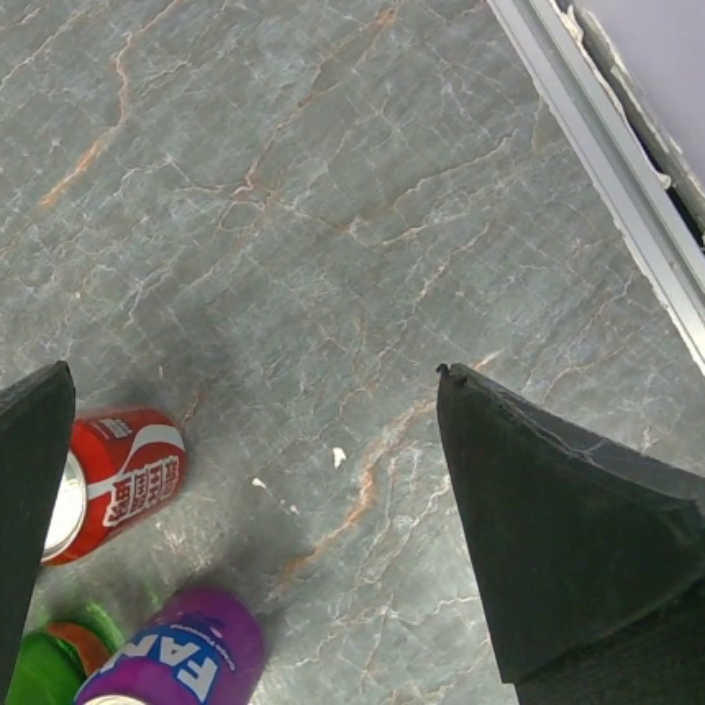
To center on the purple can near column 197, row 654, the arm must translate left.
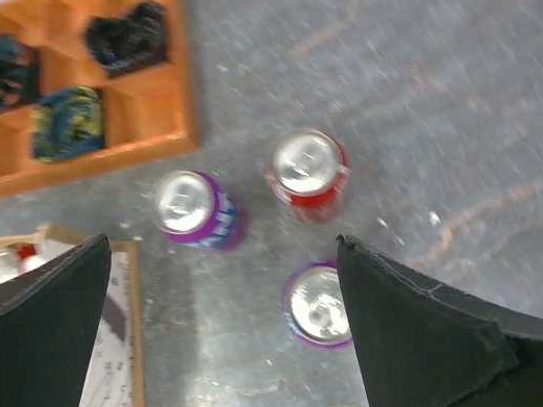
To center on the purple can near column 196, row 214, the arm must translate left.
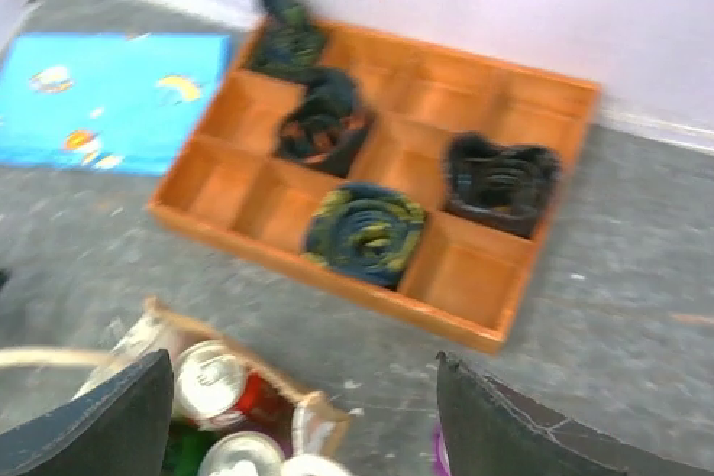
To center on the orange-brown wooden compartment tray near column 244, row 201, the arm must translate left.
